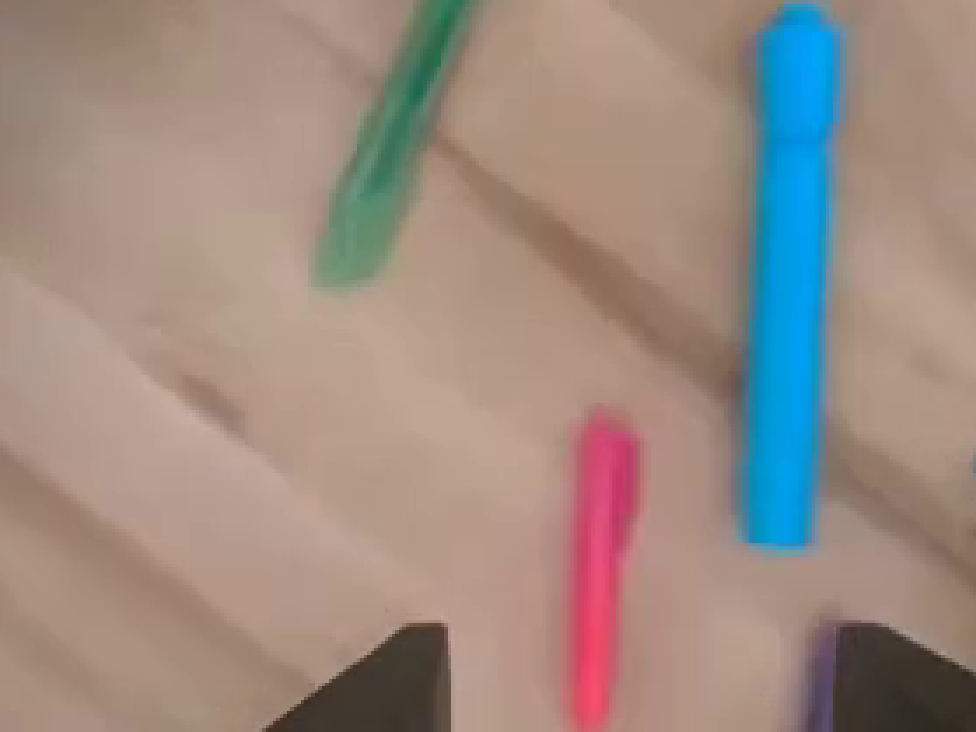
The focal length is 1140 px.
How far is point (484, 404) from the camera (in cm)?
28.4
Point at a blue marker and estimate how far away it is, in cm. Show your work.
Location: (799, 54)
Opposite edges: (780, 548), (803, 2)
Span in pixels = √((803 - 780)² + (548 - 2)²) = 546 px
True span ≈ 12.2 cm
Depth = focal length · true span / span in pixels = 1140 · 12.2 / 546 = 25.5 cm
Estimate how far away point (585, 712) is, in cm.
30.0
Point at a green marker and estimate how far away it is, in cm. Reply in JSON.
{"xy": [393, 134], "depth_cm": 26.3}
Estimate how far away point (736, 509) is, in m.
0.287
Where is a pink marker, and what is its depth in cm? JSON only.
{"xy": [603, 443], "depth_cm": 28.1}
